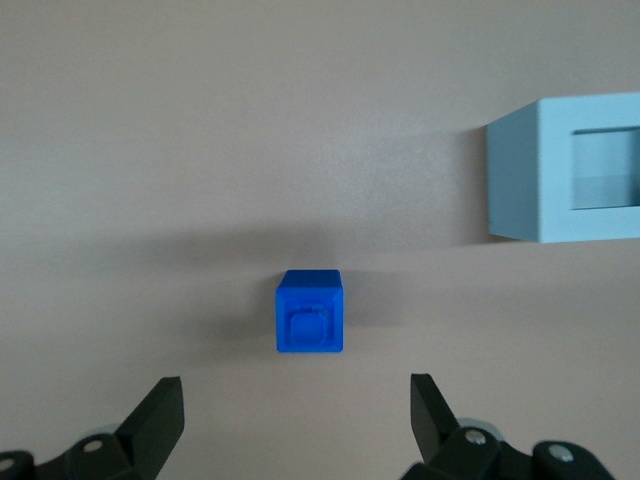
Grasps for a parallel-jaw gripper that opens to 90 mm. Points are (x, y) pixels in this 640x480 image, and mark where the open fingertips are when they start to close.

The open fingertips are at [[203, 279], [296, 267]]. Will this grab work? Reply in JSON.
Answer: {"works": false, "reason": "finger_hits_object"}

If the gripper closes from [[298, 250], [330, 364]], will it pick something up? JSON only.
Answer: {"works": true}

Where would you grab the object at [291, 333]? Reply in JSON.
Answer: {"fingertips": [[265, 309], [354, 308]]}

